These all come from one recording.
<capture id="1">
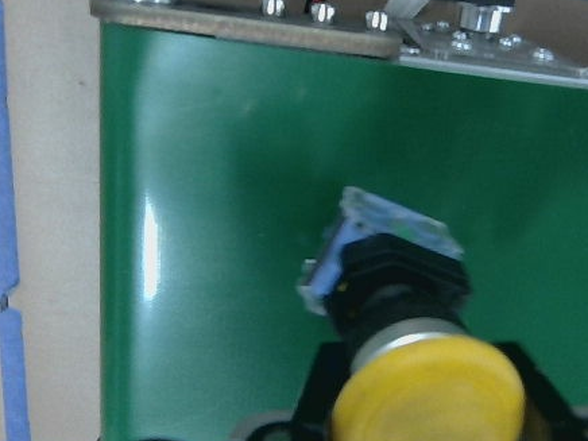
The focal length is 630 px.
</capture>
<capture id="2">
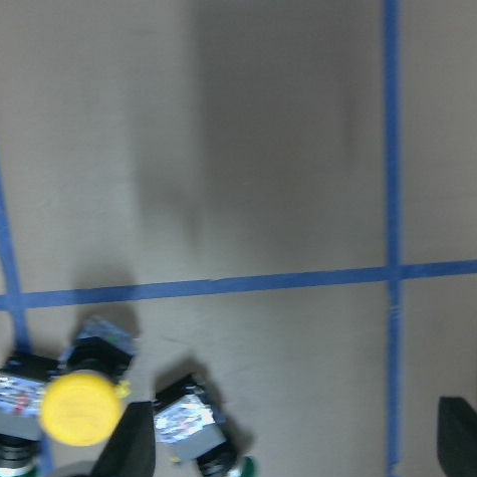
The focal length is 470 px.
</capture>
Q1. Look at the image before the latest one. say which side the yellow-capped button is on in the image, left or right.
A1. right

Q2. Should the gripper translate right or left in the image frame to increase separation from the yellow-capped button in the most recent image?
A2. right

